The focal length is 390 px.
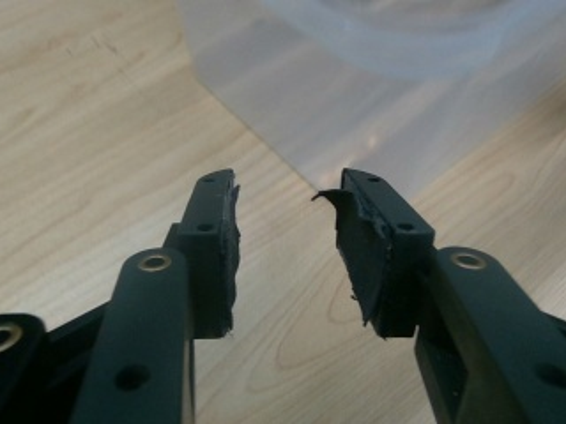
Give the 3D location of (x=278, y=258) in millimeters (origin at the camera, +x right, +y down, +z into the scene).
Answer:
(-2, 23, 186)

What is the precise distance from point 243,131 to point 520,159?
0.155 metres

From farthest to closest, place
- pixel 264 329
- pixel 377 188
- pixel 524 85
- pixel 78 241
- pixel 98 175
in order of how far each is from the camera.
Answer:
pixel 524 85
pixel 98 175
pixel 78 241
pixel 264 329
pixel 377 188

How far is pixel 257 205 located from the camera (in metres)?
0.201

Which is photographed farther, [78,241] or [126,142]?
[126,142]

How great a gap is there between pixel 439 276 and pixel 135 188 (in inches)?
6.86

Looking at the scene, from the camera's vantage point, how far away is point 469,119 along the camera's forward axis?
0.230 m

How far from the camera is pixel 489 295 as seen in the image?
0.068 meters

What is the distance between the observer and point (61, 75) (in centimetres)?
25.8

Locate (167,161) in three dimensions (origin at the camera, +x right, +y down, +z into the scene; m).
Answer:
(-0.066, -0.029, 0.216)

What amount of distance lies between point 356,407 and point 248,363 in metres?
0.046

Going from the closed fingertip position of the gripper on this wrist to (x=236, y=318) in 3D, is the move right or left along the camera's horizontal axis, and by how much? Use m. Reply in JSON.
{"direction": "left", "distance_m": 0.025}

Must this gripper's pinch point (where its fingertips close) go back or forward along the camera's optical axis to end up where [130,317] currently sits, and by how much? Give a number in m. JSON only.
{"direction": "back", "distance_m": 0.051}

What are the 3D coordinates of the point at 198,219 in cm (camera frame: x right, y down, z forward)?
(-1.9, 0.2, 8.6)

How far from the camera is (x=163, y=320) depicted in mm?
61

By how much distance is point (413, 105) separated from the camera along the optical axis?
0.236 meters

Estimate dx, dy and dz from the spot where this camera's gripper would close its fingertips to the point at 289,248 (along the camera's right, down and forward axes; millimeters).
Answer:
(-1, 16, 77)

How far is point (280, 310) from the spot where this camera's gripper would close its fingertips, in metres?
0.074

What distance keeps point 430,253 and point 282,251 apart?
0.363 ft

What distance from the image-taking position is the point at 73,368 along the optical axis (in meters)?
0.063

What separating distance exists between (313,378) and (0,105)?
0.258 meters

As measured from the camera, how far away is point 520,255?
0.187m

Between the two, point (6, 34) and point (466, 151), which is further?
point (6, 34)

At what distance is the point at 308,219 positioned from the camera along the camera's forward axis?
19.7 cm

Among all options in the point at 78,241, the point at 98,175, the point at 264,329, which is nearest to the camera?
the point at 264,329

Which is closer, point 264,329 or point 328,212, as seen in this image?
point 264,329
